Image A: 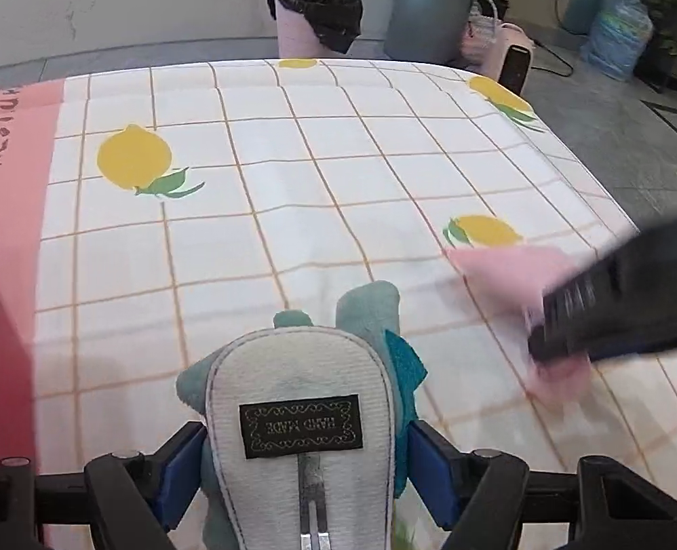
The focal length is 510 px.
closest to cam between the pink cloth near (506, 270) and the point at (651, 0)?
The pink cloth near (506, 270).
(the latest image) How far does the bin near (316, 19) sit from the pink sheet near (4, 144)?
40.4 in.
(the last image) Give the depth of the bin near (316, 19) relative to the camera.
44.5 in.
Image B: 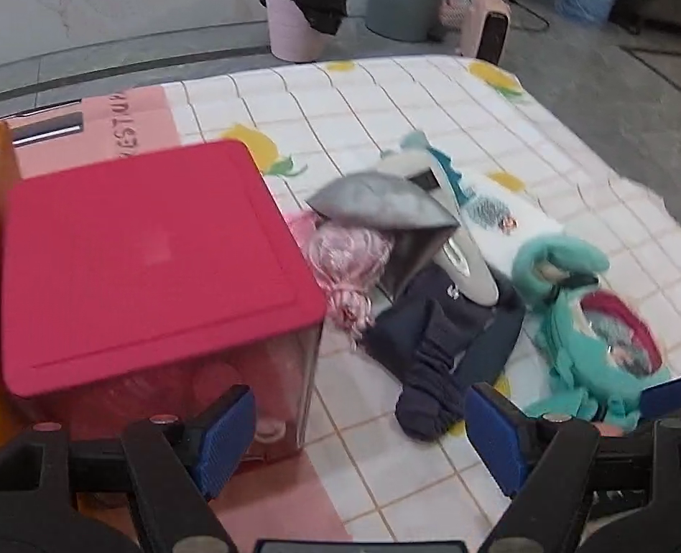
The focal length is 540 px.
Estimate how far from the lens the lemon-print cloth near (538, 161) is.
18.5 in.
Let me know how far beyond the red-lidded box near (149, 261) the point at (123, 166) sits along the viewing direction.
1.4 in.
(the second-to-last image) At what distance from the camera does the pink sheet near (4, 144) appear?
10.8 in.
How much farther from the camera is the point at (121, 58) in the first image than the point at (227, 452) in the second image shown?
45.4 in.
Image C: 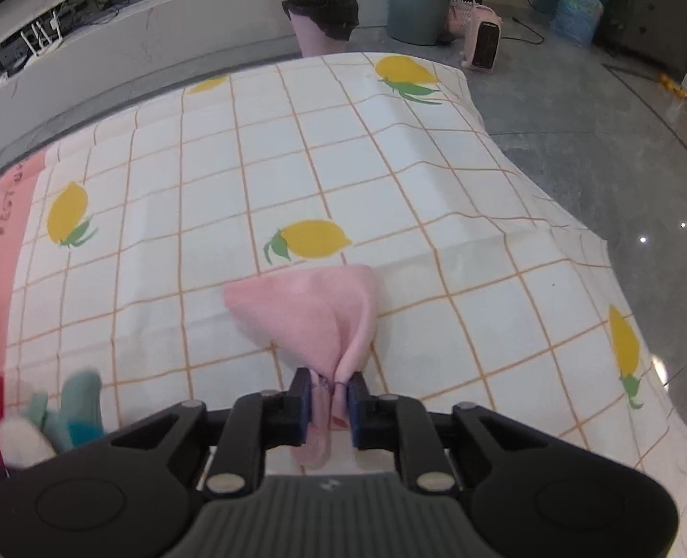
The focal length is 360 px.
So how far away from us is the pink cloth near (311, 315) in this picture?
5.8 in.
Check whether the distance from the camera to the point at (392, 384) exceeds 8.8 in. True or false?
False.
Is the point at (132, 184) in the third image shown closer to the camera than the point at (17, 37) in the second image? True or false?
True.
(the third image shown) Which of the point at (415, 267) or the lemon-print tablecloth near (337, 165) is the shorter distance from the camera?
The point at (415, 267).
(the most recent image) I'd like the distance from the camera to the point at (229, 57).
44.5 in.
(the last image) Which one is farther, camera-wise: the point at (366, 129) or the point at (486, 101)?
The point at (486, 101).
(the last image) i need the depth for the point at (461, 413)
3.3 in.
